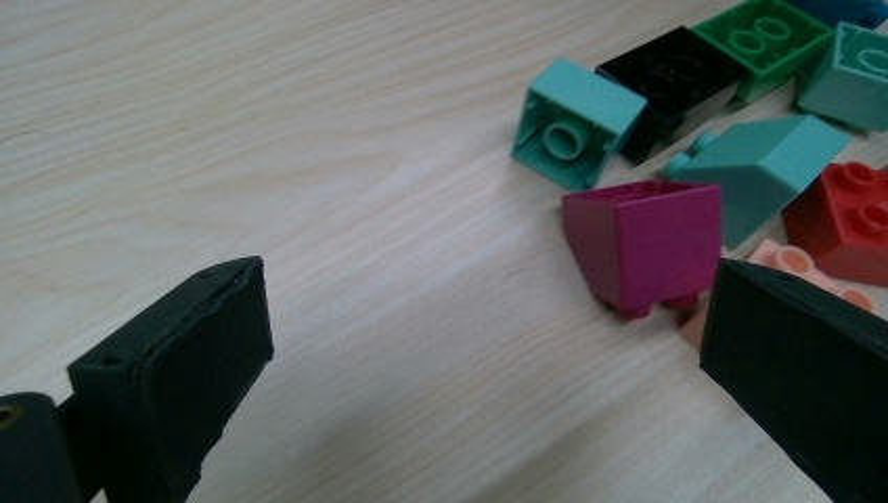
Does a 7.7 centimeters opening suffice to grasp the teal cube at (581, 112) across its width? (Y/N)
Y
